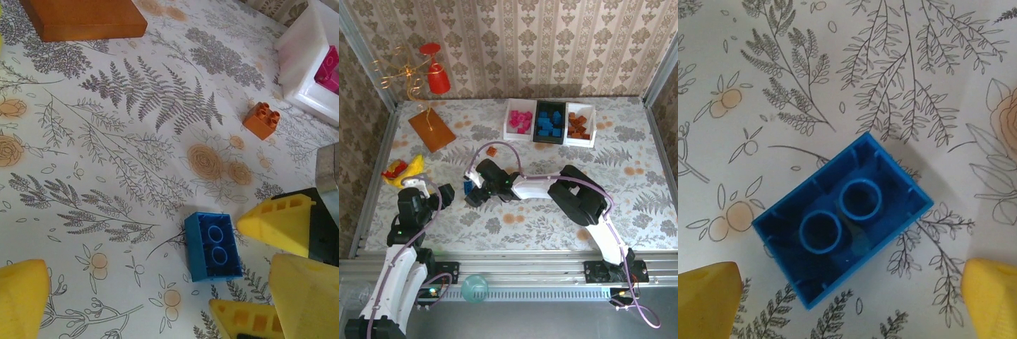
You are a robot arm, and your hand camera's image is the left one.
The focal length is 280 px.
To line the gripper up with the lone orange lego located at <261, 120>, it needs to move 5 inches to the right.
Aiming the tool tip at the white tray located at <306, 63> without moving forward requires 8 inches to the right and 2 inches up.
The white tray located at <306, 63> lies ahead of the gripper tips, along the gripper axis, by 12 inches.
Moving straight along its axis, the tool tip reaches the level of the lone orange lego located at <261, 120> after 9 inches.
